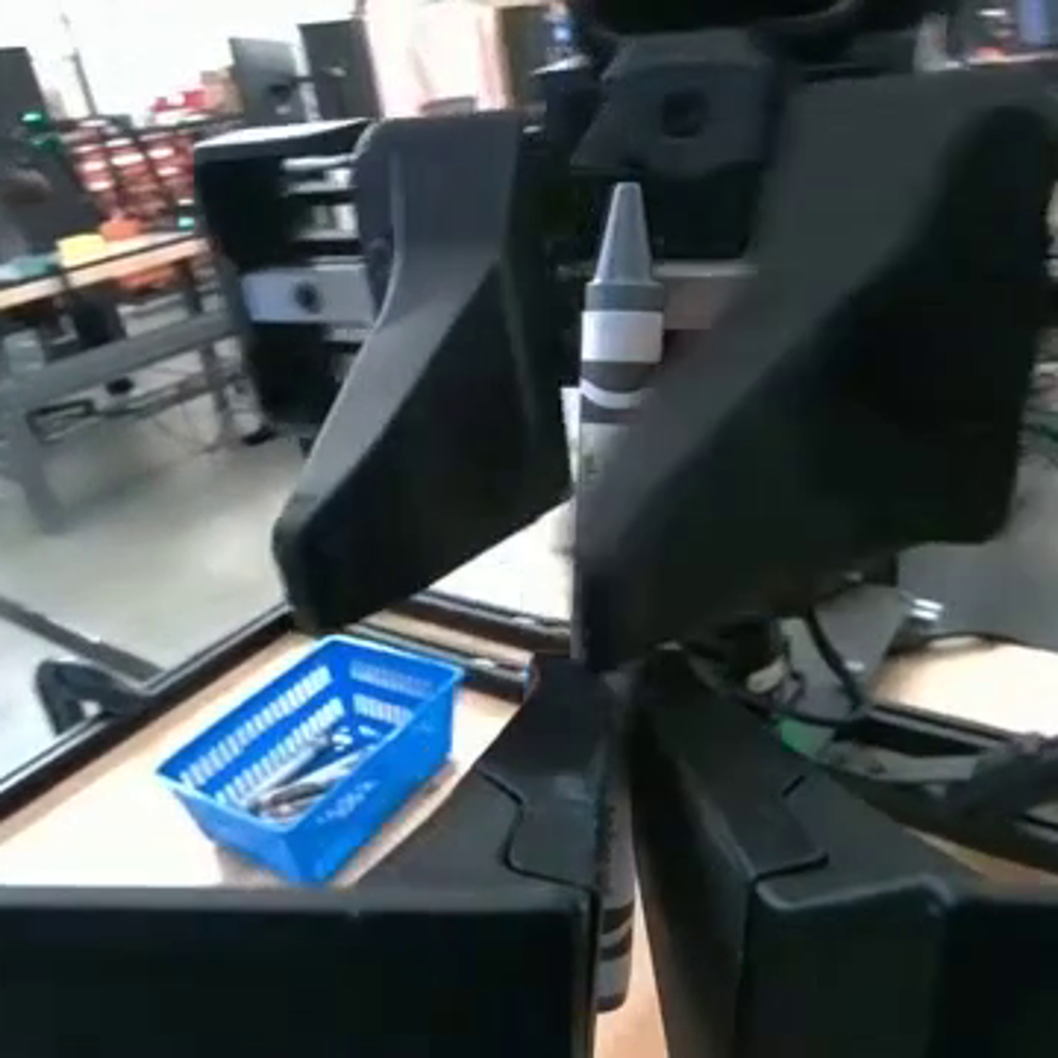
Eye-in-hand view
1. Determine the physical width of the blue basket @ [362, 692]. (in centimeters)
15.5
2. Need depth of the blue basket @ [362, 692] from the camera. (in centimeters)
62.3
